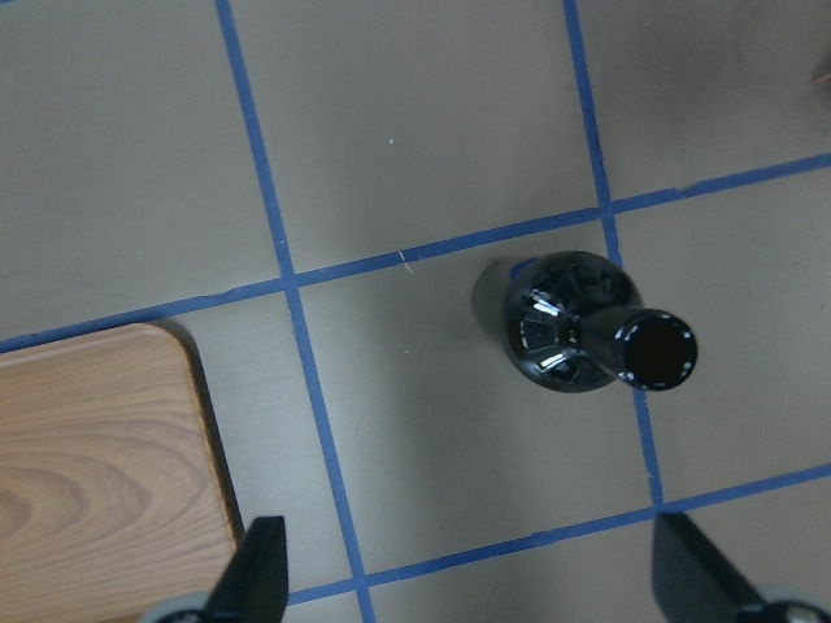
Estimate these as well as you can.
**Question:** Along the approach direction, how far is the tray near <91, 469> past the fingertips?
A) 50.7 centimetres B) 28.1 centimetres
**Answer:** B

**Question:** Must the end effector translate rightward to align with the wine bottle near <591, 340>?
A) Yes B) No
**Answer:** A

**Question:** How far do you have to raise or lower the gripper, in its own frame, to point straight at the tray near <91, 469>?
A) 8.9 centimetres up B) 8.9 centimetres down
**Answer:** B

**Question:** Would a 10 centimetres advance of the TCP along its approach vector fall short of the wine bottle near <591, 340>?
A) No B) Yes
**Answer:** A

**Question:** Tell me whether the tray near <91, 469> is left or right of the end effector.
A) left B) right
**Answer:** A

